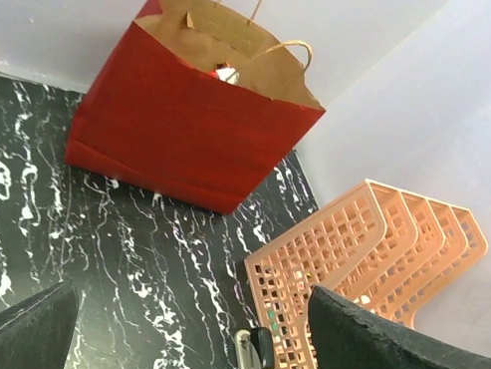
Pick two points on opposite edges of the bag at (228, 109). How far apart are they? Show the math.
Actual span ≈ 30.0 cm
Opposite edges: (102, 69), (303, 134)
Span in pixels = √((303 - 102)² + (134 - 69)²) = 211 px
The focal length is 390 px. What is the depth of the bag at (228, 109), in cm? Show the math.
Depth = focal length · actual span / span in pixels = 390 · 30.0 / 211 = 55.5 cm
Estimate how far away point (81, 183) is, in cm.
61.2
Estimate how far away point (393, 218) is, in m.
0.577
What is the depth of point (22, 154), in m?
0.578
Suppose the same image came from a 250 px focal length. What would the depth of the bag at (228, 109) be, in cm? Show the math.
Depth = focal length · actual span / span in pixels = 250 · 30.0 / 211 = 35.5 cm
